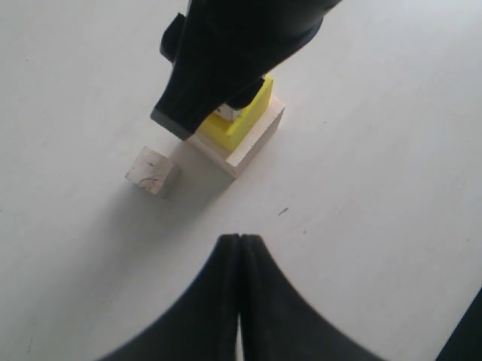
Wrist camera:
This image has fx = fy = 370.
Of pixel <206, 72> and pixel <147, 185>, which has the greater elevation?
pixel <206, 72>

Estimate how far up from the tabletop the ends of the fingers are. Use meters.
0.297 metres

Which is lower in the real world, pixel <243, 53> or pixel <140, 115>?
pixel <140, 115>

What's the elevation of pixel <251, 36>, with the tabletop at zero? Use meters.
0.302 metres

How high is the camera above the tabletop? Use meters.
0.420 metres

